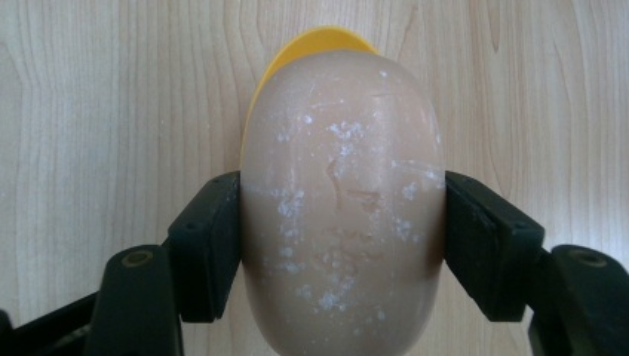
Between the point at [119, 42] and the point at [309, 110], which is nearer the lens?
The point at [309, 110]
Distance of the point at [112, 39] from the lens?
~169 millimetres
Under 30 millimetres from the camera, the point at [491, 279]? Return a boolean.
False
